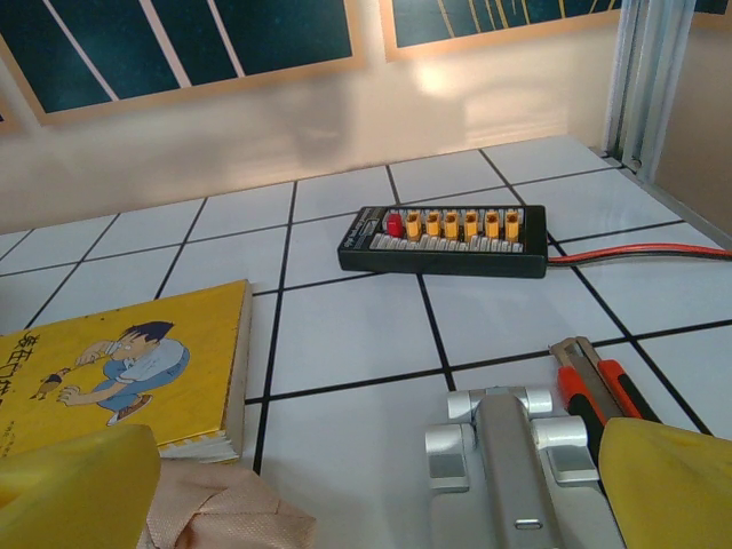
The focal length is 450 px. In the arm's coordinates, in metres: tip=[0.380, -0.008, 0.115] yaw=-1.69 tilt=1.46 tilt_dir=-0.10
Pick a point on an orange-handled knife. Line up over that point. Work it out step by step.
Orange-handled knife: pixel (601, 396)
Going straight down, the gripper lands: below the image
Offset right in the image ~ 0.090 m
Offset up in the image ~ 0.080 m
Image right, in the arm's axes = (cos(yaw), sin(yaw)) = (cos(-1.69), sin(-1.69)) = (-0.119, -0.993)
Image up, in the arm's axes = (-sin(yaw), cos(yaw)) = (0.993, -0.119)
Move = offset right * image right + offset up * image up = 0.090 * (-0.119, -0.993) + 0.080 * (0.993, -0.119) = (0.069, -0.099) m
Target = tip + move = (0.380, -0.008) + (0.069, -0.099) = (0.449, -0.107) m
Length of the move = sqrt(0.069**2 + (-0.099)**2) = 0.121 m
Already lined up (within 0.02 m)? 0.121 >= 0.02, so no
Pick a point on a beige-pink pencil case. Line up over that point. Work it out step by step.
Beige-pink pencil case: pixel (229, 515)
Going straight down, the gripper lands: below the image
Offset right in the image ~ -0.064 m
Offset up in the image ~ 0.030 m
Image right, in the arm's axes = (cos(yaw), sin(yaw)) = (cos(-1.69), sin(-1.69)) = (-0.119, -0.993)
Image up, in the arm's axes = (-sin(yaw), cos(yaw)) = (0.993, -0.119)
Move = offset right * image right + offset up * image up = -0.064 * (-0.119, -0.993) + 0.030 * (0.993, -0.119) = (0.037, 0.060) m
Target = tip + move = (0.380, -0.008) + (0.037, 0.060) = (0.417, 0.052) m
Length of the move = sqrt(0.037**2 + 0.060**2) = 0.070 m
Already lined up (within 0.02 m)? 0.070 >= 0.02, so no
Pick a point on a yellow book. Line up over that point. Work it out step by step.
Yellow book: pixel (113, 365)
Going straight down, the gripper lands: below the image
Offset right in the image ~ -0.168 m
Offset up in the image ~ 0.137 m
Image right, in the arm's axes = (cos(yaw), sin(yaw)) = (cos(-1.69), sin(-1.69)) = (-0.119, -0.993)
Image up, in the arm's axes = (-sin(yaw), cos(yaw)) = (0.993, -0.119)
Move = offset right * image right + offset up * image up = -0.168 * (-0.119, -0.993) + 0.137 * (0.993, -0.119) = (0.156, 0.151) m
Target = tip + move = (0.380, -0.008) + (0.156, 0.151) = (0.536, 0.143) m
Length of the move = sqrt(0.156**2 + 0.151**2) = 0.217 m
Already lined up (within 0.02 m)? 0.217 >= 0.02, so no
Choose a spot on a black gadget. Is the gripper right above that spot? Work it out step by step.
Black gadget: pixel (445, 240)
Going straight down, the gripper lands: below the image
Offset right in the image ~ 0.041 m
Offset up in the image ~ 0.220 m
Image right, in the arm's axes = (cos(yaw), sin(yaw)) = (cos(-1.69), sin(-1.69)) = (-0.119, -0.993)
Image up, in the arm's axes = (-sin(yaw), cos(yaw)) = (0.993, -0.119)
Move = offset right * image right + offset up * image up = 0.041 * (-0.119, -0.993) + 0.220 * (0.993, -0.119) = (0.214, -0.067) m
Target = tip + move = (0.380, -0.008) + (0.214, -0.067) = (0.594, -0.075) m
Length of the move = sqrt(0.214**2 + (-0.067)**2) = 0.224 m
Lined up (within 0.02 m)? 0.224 >= 0.02, so no
